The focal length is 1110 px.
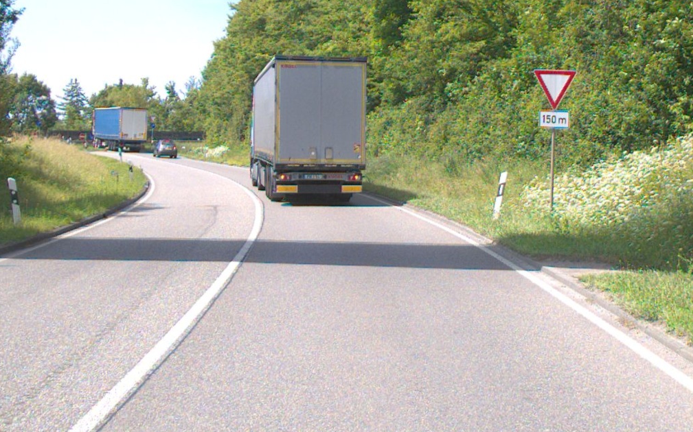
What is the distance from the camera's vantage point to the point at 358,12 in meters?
64.8

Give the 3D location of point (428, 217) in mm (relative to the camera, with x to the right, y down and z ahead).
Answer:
(1906, 43, 25539)

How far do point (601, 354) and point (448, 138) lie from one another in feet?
120

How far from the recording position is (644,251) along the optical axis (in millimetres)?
14886

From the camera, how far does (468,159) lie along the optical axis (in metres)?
38.8

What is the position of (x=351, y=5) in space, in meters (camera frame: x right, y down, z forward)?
(0.35, -12.34, 67.51)

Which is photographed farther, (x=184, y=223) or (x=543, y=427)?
(x=184, y=223)

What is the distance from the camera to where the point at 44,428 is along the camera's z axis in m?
6.36

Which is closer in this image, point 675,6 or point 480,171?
point 675,6

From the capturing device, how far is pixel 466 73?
4636cm

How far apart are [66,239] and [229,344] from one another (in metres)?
11.8

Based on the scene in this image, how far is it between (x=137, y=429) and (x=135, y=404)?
629 millimetres

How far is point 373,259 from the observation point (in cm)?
1587

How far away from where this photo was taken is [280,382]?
7.54 m

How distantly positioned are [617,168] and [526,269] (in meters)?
8.01

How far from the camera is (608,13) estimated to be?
1008 inches

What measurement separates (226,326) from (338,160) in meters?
20.4

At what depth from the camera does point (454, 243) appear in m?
18.6

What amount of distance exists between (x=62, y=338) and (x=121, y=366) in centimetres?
142

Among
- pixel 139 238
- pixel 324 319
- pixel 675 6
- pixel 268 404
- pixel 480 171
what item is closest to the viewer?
pixel 268 404

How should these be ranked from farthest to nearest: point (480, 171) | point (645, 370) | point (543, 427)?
point (480, 171) > point (645, 370) > point (543, 427)

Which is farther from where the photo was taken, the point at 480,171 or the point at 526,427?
the point at 480,171

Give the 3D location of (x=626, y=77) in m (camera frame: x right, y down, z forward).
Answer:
(6.44, -3.04, 25.12)
